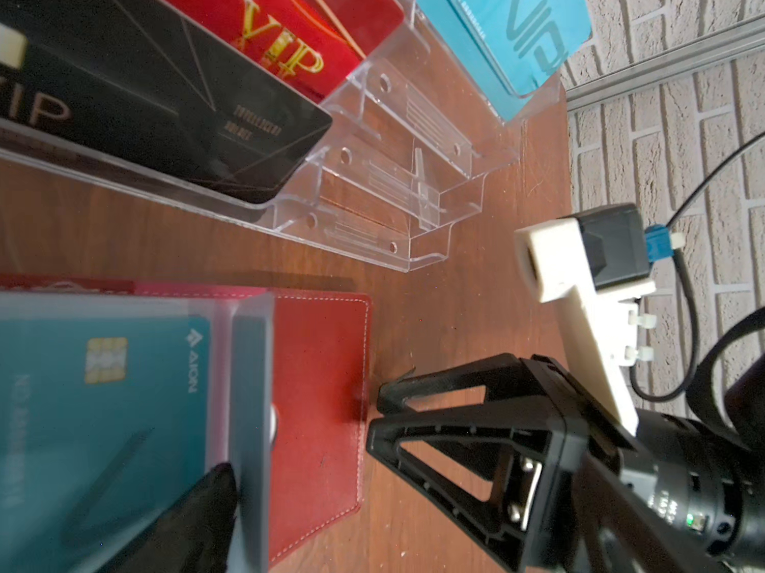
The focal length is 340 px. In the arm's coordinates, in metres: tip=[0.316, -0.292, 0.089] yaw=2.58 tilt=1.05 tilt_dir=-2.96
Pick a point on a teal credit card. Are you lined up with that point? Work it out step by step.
Teal credit card: pixel (60, 412)
Where the gripper would land if lowered vertically: (267, 438)
Offset right in the image ≈ -0.062 m
Offset up in the image ≈ 0.020 m
Image right, in the arm's axes = (cos(yaw), sin(yaw)) = (cos(2.58), sin(2.58)) = (-0.846, 0.533)
Image up, in the arm's axes = (-sin(yaw), cos(yaw)) = (-0.533, -0.846)
Move = offset right × image right + offset up × image up = -0.062 × (-0.846, 0.533) + 0.020 × (-0.533, -0.846) = (0.042, -0.050) m
Goal = tip + move = (0.316, -0.292) + (0.042, -0.050) = (0.358, -0.342) m
Length of the move = √(0.042² + (-0.050)²) = 0.065 m
Lined up (within 0.02 m)? 0.065 ≥ 0.02, so no
